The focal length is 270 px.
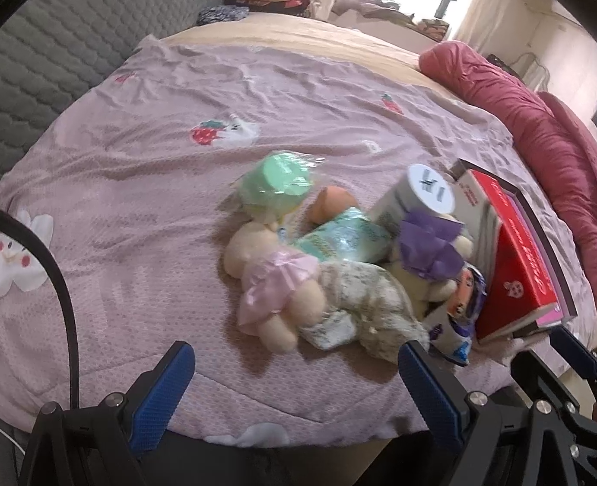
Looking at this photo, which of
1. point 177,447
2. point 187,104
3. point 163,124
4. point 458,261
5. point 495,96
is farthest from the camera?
point 495,96

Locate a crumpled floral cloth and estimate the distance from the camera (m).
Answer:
(366, 306), 0.177 m

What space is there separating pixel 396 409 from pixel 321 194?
21.0 centimetres

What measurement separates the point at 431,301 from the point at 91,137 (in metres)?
0.45

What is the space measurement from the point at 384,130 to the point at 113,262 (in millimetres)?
451

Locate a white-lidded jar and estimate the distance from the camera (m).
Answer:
(429, 189), 0.185 m

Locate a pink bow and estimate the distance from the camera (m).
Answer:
(276, 284), 0.161 m

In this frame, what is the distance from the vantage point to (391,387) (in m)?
0.19

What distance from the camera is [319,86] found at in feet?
1.55

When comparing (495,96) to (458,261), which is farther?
(495,96)

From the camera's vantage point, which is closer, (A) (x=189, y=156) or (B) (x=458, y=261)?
(B) (x=458, y=261)

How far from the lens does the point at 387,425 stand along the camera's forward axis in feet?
0.63

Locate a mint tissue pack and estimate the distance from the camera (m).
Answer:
(345, 239), 0.213 m

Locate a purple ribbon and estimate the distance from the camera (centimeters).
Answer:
[429,246], 17.0 centimeters

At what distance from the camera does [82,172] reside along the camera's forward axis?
0.746 feet

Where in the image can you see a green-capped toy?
(280,181)

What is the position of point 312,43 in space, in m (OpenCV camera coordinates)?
(0.052, -0.738, 0.770)

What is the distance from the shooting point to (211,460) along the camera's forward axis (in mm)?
134

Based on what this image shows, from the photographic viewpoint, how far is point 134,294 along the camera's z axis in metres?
0.18

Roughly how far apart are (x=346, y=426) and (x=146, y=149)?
36.4cm

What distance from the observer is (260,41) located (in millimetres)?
657

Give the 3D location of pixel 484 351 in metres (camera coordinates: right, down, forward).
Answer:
(0.203, 0.113, 0.218)

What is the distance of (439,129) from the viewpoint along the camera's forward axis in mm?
518
